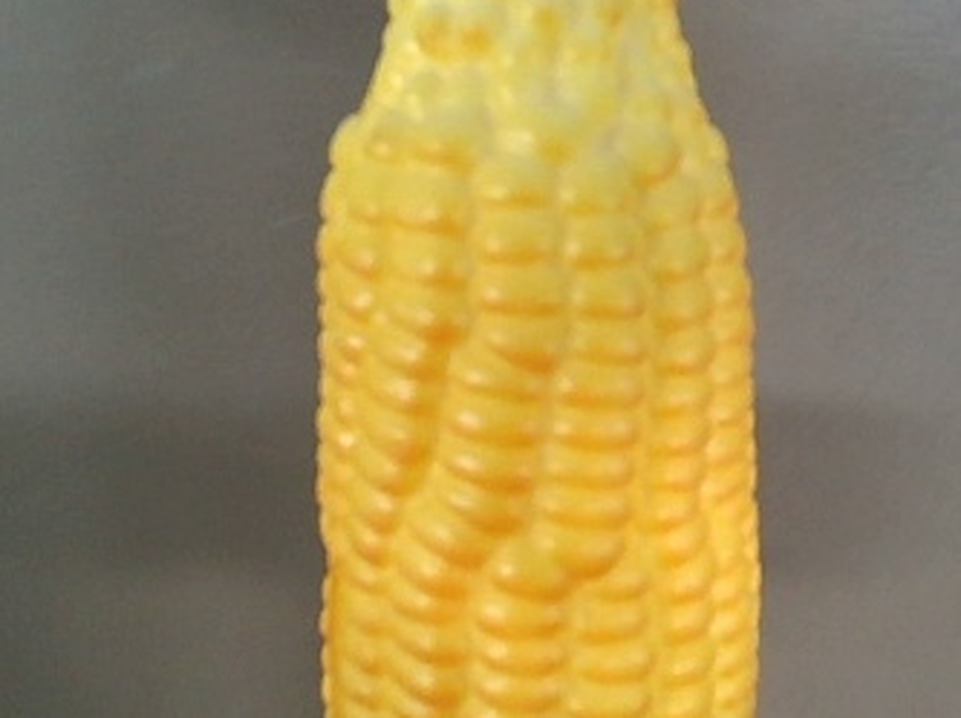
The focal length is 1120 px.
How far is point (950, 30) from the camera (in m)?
0.159
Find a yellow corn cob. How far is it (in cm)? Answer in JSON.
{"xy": [538, 292], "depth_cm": 9.6}
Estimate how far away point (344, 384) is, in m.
0.105
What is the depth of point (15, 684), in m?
0.223
